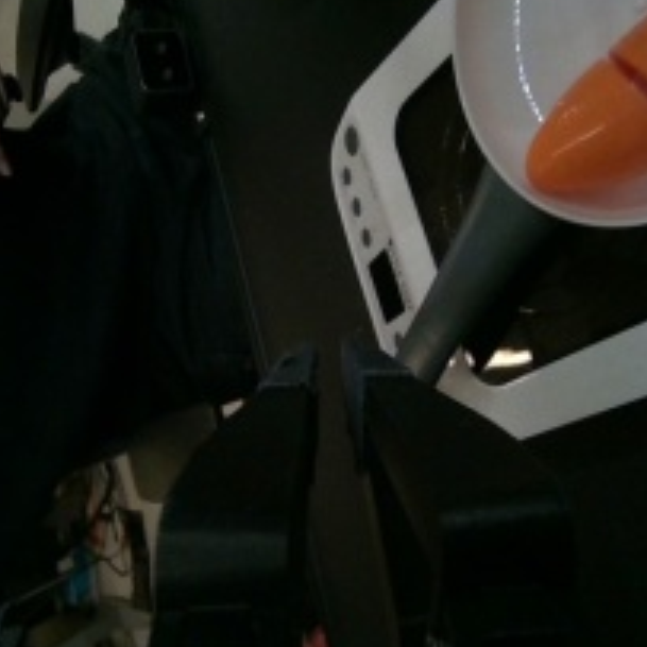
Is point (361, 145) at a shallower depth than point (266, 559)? No.
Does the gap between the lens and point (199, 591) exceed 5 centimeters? Yes.
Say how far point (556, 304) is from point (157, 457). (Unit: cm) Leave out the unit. 54.3
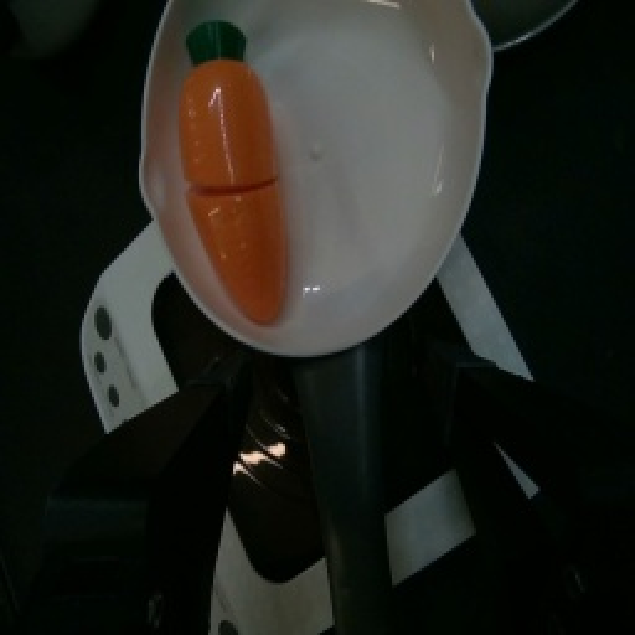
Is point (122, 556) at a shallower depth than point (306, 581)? Yes.
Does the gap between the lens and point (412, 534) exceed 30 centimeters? No.
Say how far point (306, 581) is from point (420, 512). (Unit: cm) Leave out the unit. 5.4
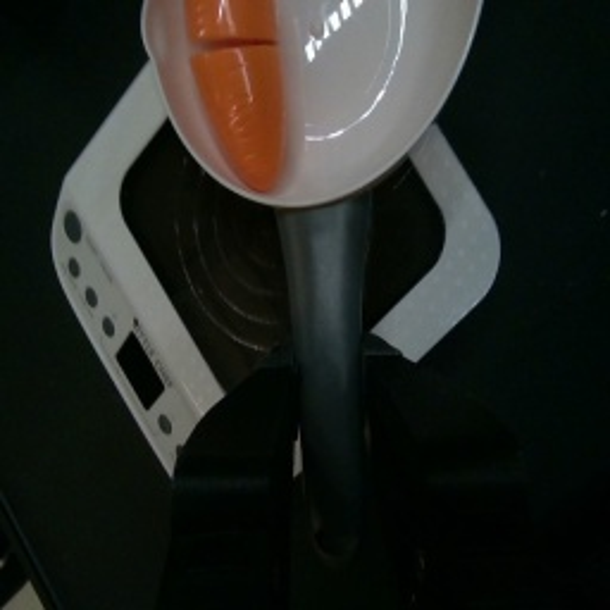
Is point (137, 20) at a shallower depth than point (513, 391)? No.
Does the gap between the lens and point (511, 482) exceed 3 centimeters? Yes.
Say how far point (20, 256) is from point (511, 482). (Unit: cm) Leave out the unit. 25.9
